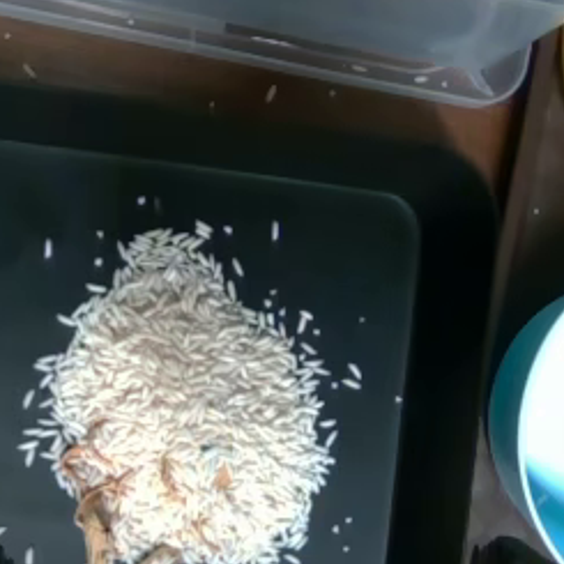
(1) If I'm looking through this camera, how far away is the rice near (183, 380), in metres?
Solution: 0.249 metres
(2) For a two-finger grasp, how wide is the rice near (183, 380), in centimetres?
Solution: 11.1 centimetres
